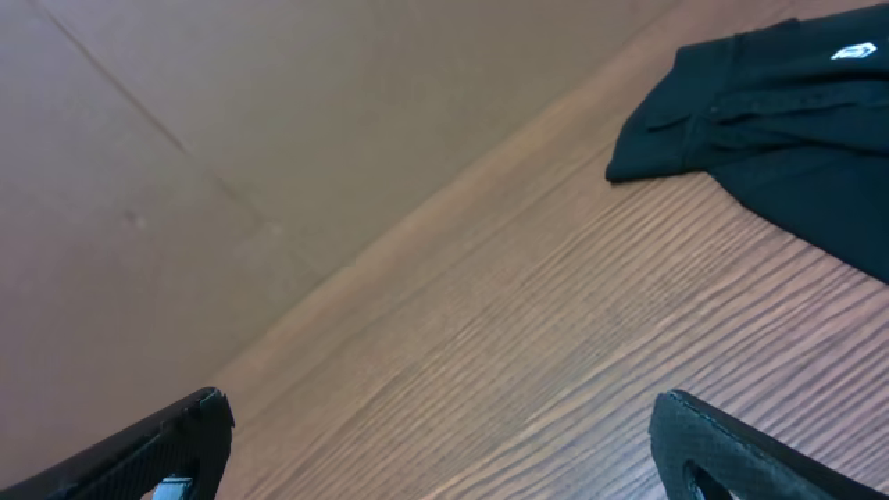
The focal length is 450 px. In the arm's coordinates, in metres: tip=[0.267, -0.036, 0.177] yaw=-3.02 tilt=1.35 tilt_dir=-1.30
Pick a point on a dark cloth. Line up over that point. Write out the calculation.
Dark cloth: at (764, 113)
Going straight down, the gripper lands: below the picture
Offset right in the picture ≈ 0.175 m
Offset up in the picture ≈ 0.274 m
Picture right, in the arm's axes = (cos(yaw), sin(yaw)) = (cos(-3.02), sin(-3.02)) = (-0.993, -0.121)
Picture up, in the arm's axes = (-sin(yaw), cos(yaw)) = (0.121, -0.993)
Move = offset right × picture right + offset up × picture up = 0.175 × (-0.993, -0.121) + 0.274 × (0.121, -0.993) = (-0.141, -0.293) m
Goal = tip + move = (0.267, -0.036) + (-0.141, -0.293) = (0.126, -0.329) m
Distance to move = √((-0.141)² + (-0.293)²) = 0.325 m
Lined up to begin with (within 0.02 m)? 0.325 ≥ 0.02, so no
